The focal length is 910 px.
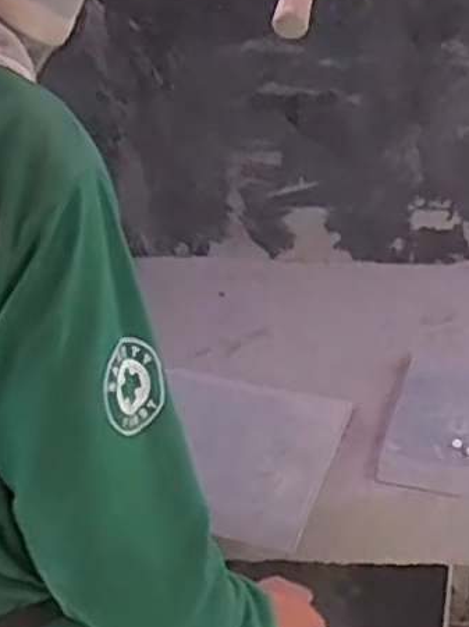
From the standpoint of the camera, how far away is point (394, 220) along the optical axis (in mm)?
1198

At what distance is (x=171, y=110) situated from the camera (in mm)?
1160

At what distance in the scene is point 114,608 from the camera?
2.021 feet

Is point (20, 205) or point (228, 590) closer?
point (20, 205)

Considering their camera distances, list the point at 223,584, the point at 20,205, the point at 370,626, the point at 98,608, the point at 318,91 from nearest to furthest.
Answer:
the point at 20,205 < the point at 98,608 < the point at 223,584 < the point at 318,91 < the point at 370,626

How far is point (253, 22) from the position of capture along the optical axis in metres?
1.074

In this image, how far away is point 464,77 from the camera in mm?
1065

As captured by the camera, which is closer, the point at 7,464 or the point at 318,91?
the point at 7,464

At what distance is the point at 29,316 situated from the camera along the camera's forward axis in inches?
21.05

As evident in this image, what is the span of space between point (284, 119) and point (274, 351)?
29.1cm

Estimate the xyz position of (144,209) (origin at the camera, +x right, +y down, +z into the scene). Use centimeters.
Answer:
(-12.0, -13.8, 125.9)

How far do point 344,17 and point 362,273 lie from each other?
1.111ft

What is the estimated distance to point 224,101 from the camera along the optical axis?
114.8 cm

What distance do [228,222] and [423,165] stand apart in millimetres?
281

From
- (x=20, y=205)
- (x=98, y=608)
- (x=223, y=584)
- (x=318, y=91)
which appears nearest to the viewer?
(x=20, y=205)

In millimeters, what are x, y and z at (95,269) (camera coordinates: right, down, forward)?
(-82, -25, 557)

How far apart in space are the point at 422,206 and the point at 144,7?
41.6 cm

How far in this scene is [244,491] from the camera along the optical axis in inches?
39.20

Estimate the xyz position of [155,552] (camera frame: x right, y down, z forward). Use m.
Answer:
(-0.053, 0.161, 0.610)

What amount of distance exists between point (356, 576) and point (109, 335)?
1047 millimetres

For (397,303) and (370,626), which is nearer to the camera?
(397,303)

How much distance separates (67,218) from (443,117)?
0.691 meters

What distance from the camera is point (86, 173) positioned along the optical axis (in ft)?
1.821
